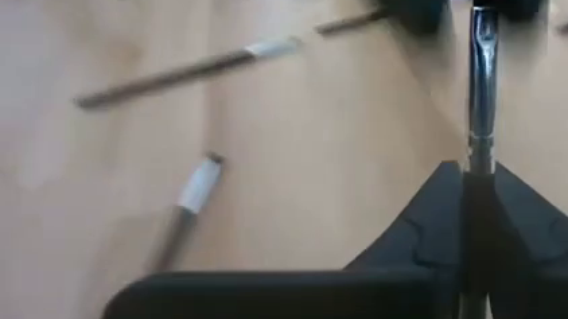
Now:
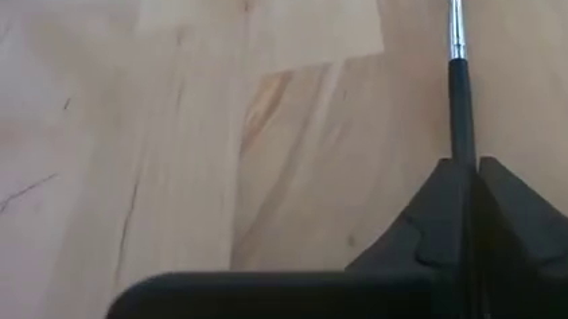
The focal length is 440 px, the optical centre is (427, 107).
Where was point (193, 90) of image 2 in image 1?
hidden
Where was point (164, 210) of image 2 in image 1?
out of view
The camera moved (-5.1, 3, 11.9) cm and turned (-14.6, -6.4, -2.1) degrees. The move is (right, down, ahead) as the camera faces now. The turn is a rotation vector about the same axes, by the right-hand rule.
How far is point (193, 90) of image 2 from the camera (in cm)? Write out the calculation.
Same point in image 1: hidden, so can't triangulate
Depth ≈ 9.8 cm
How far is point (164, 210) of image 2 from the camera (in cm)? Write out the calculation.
Same point in image 1: out of view, so can't triangulate
Depth ≈ 8.4 cm
